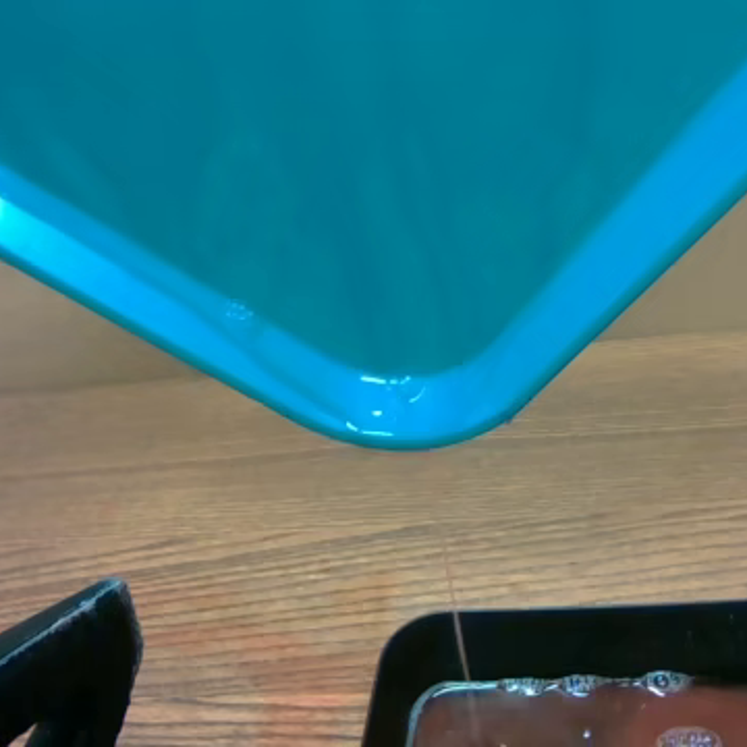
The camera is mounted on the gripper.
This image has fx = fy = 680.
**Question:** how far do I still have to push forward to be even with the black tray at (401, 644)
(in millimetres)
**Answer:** Around 130 millimetres

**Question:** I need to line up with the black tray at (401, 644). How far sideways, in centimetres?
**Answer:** 2.3 centimetres left

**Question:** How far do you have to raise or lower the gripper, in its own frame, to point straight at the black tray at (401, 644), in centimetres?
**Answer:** 14.3 centimetres down

